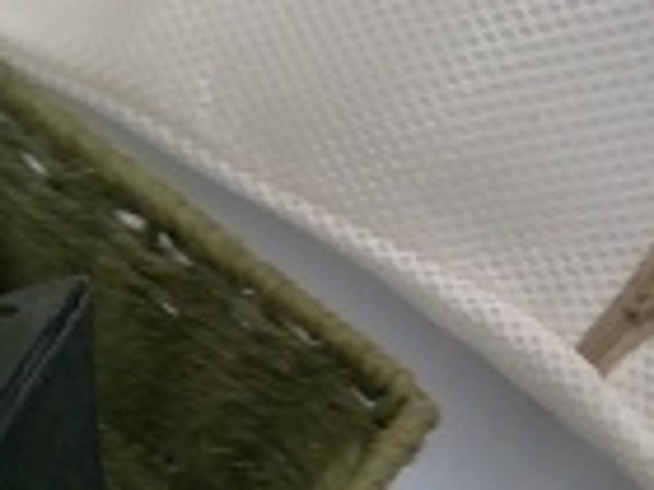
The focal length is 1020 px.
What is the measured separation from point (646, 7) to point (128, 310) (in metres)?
0.145

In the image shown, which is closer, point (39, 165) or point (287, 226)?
point (39, 165)

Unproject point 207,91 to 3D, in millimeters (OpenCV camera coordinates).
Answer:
(-34, -44, 296)

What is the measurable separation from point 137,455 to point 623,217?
139 mm

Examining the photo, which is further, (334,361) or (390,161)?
(390,161)

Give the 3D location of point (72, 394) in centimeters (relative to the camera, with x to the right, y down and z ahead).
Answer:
(-2.3, 1.4, 9.2)

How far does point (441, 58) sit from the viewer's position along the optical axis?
0.269 metres

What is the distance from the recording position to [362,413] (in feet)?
0.620

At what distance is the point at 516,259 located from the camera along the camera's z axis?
0.270 m

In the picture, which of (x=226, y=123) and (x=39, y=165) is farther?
(x=226, y=123)

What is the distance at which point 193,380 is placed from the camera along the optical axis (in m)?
0.223

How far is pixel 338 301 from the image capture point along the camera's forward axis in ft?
0.991

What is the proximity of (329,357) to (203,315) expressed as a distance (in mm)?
32

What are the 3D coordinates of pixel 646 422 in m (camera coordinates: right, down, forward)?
(0.082, 0.046, 0.260)

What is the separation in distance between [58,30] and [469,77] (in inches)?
5.09

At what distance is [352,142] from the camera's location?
11.03 inches

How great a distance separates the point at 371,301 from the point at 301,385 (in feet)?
0.356

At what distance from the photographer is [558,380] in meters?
0.258

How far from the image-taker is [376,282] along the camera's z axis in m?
0.306

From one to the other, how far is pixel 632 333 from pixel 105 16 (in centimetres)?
18.2

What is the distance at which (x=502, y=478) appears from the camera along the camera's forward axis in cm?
28.8
